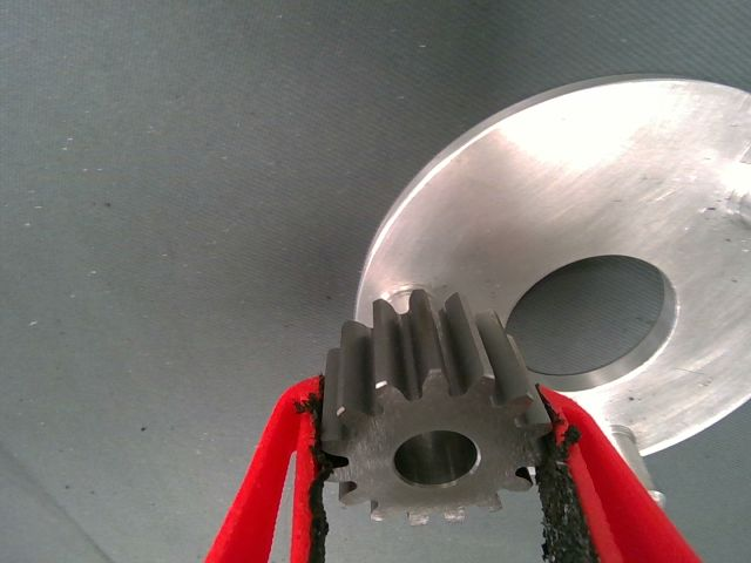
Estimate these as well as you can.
Please report the distance between the lens and the gear. (Unit: millimetres) A rough figure will do.
76 millimeters
How wide is the gear from the gripper's point of view (millimetres)? A rough figure will do.
36 millimeters
So how far away from us is the disc in this picture (millimetres)? A rough figure will do.
107 millimeters
